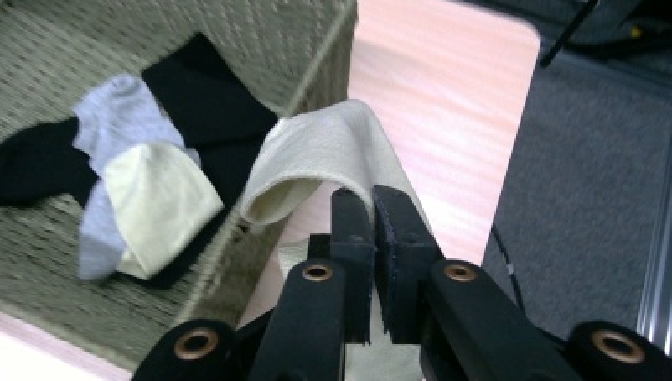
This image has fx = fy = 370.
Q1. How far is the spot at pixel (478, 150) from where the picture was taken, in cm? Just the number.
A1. 33.9

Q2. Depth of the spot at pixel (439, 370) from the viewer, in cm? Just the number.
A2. 7.0

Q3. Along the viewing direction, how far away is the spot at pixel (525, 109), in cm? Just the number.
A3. 104.6

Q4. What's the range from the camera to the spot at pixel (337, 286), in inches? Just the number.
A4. 2.7

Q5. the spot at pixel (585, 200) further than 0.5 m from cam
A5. yes

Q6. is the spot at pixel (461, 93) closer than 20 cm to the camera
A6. no

